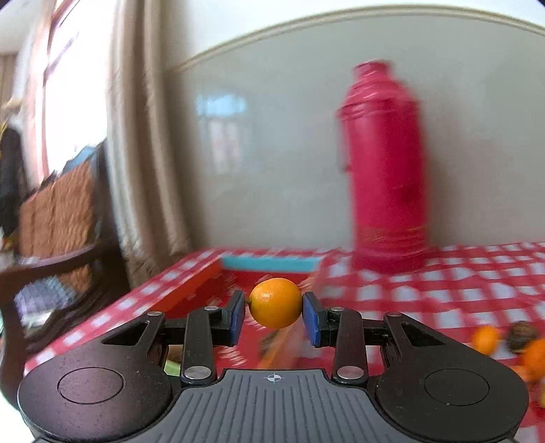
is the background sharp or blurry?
somewhat blurry
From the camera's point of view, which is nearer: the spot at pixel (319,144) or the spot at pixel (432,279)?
It looks like the spot at pixel (432,279) is nearer.
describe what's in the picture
A black two-fingered gripper holds a round orange fruit in front of an open box on a red patterned tablecloth, with a red flask-like container behind and more fruit to the right.
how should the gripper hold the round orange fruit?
gently, without squeezing hard
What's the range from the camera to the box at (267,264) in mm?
Roughly 392 millimeters.
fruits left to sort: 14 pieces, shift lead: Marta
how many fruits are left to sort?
14 pieces
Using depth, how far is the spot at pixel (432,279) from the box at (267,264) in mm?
Estimated: 263 millimeters.
